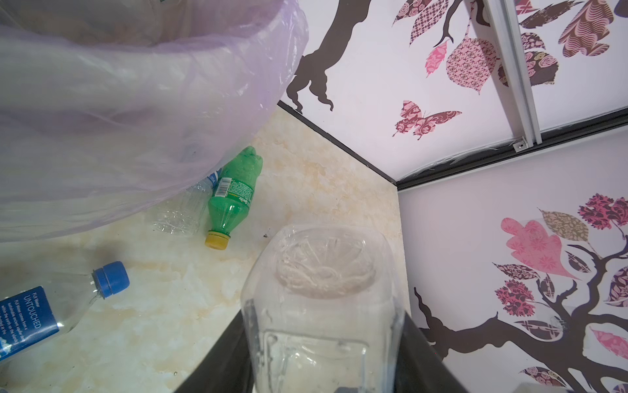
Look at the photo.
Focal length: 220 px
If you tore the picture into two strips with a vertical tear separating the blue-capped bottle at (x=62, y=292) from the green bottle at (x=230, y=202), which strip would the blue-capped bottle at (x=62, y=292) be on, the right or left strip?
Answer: left
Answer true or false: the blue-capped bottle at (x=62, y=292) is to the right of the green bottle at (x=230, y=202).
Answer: false
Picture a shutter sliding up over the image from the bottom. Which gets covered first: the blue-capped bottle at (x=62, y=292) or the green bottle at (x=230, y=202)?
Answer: the blue-capped bottle
